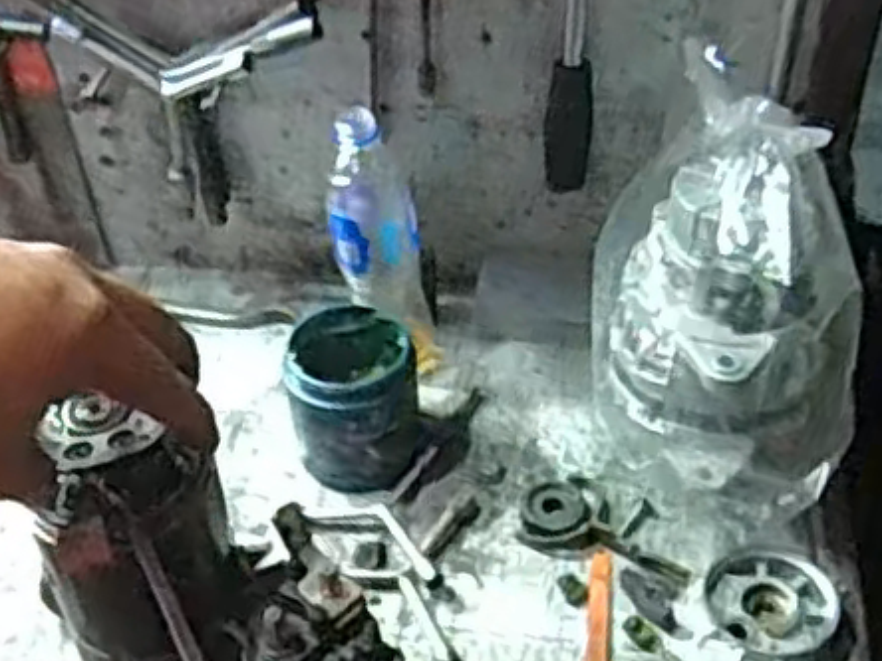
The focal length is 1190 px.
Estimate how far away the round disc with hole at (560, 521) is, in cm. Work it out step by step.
Edge pixels: (518, 513), (602, 513)
True size ≈ 5.7 cm
Size in the image = 602 - 518 = 84 px
Distance from the camera = focal length · true size / size in the image = 1190 · 5.7 / 84 = 80.8 cm
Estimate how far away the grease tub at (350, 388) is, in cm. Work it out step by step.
Edge pixels: (350, 304), (350, 494)
True size ≈ 13.5 cm
Size in the image = 494 - 304 = 190 px
Distance from the camera = focal length · true size / size in the image = 1190 · 13.5 / 190 = 84.6 cm
